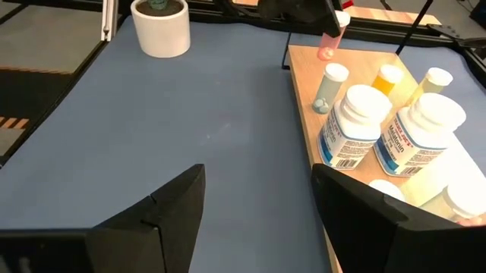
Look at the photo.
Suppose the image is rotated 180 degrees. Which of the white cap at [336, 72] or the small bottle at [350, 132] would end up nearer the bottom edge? The white cap.
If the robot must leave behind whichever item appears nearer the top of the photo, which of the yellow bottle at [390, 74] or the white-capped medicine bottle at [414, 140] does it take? The white-capped medicine bottle.
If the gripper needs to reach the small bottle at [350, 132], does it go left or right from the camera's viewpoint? Right.
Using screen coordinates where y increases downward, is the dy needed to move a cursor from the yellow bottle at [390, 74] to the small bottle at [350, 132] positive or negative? Positive.
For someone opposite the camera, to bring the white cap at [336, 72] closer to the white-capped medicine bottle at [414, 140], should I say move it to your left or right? Left.
